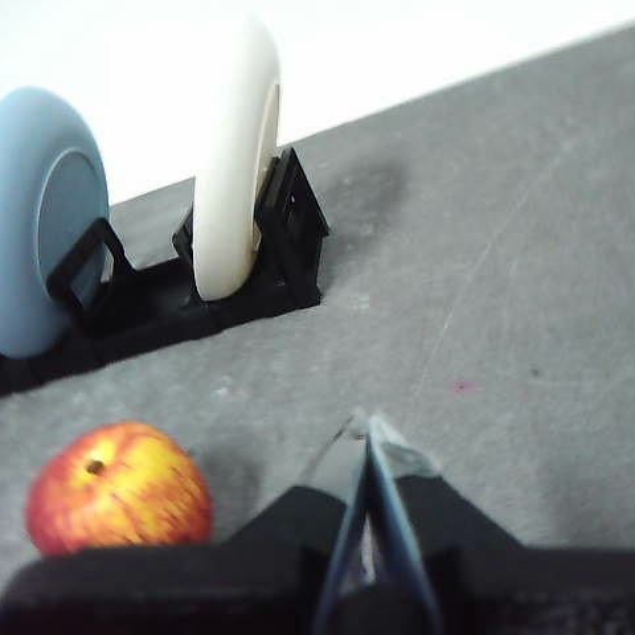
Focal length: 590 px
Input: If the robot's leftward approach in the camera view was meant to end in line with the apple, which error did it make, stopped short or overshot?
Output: Stopped short.
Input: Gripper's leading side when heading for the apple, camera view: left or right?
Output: Left.
